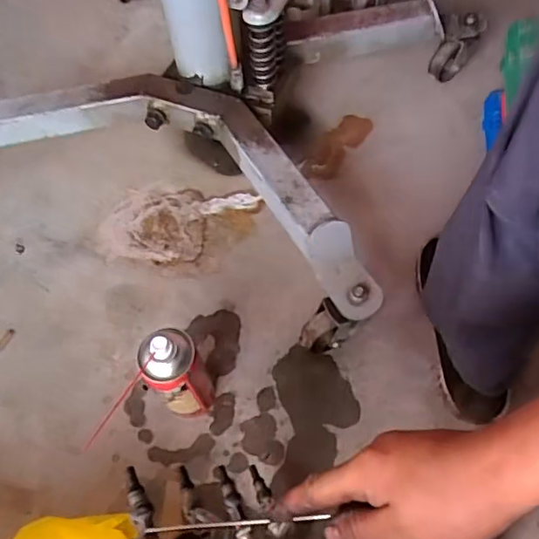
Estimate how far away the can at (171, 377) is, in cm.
63.3
